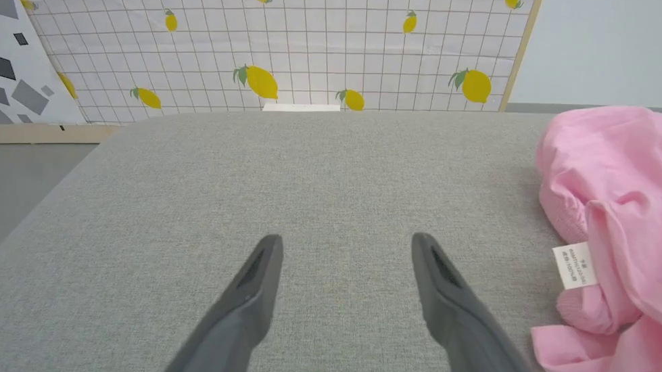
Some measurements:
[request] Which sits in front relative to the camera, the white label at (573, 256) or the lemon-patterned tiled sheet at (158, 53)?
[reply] The white label.
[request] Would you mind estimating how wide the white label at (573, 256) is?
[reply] 0.020 meters.
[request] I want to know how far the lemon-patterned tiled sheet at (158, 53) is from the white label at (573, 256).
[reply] 1.004 meters.
